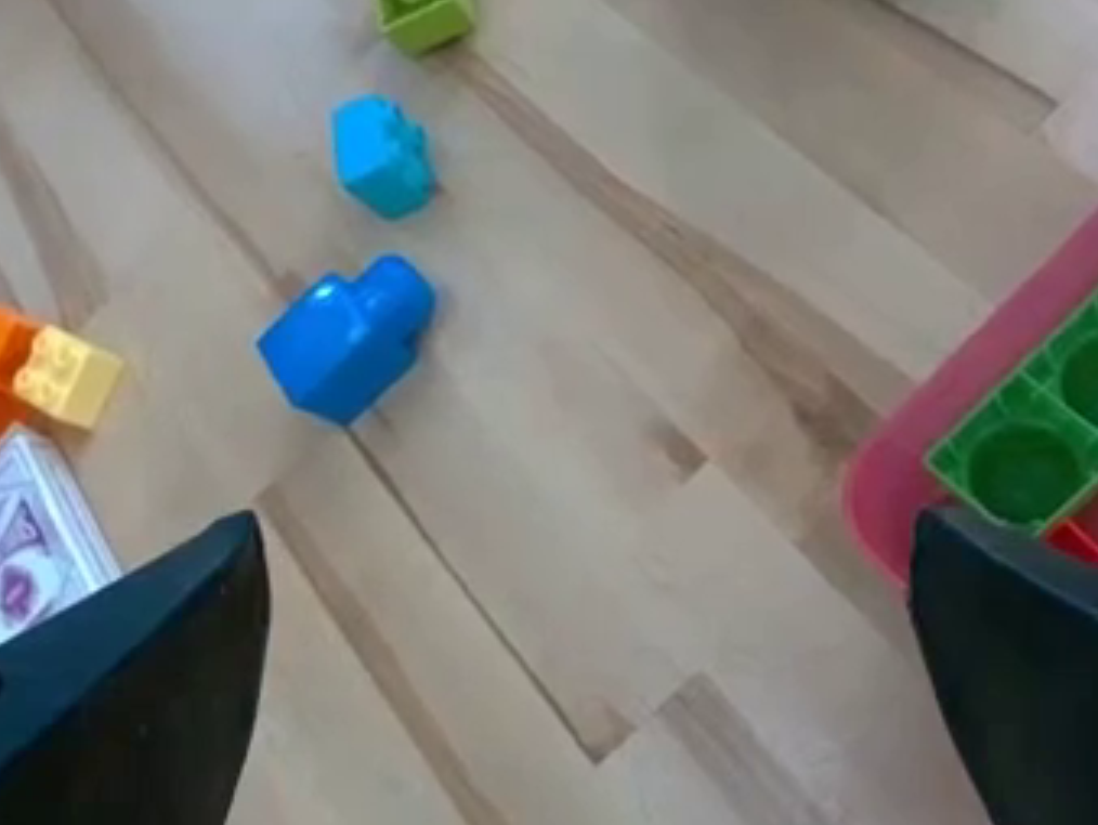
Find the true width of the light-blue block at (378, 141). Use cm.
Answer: 3.3 cm
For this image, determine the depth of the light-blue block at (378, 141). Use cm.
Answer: 36.9 cm
